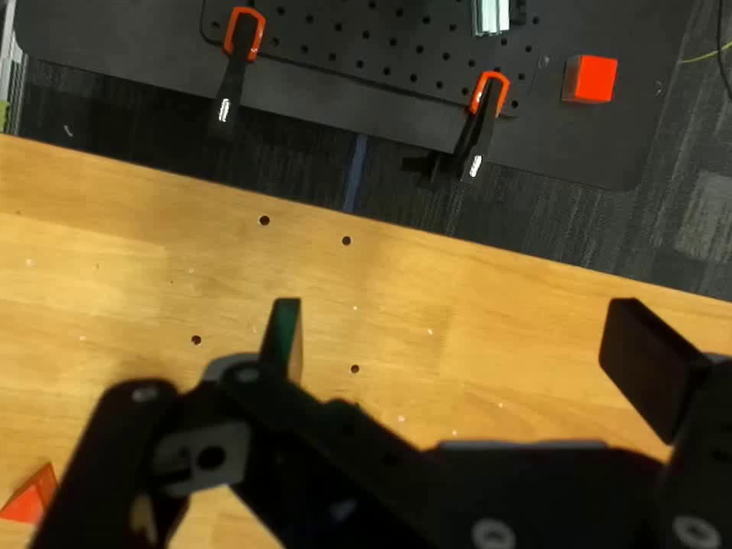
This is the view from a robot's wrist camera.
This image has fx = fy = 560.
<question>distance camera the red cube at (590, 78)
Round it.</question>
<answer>~22in</answer>
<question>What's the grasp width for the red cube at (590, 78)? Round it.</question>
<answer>~2in</answer>
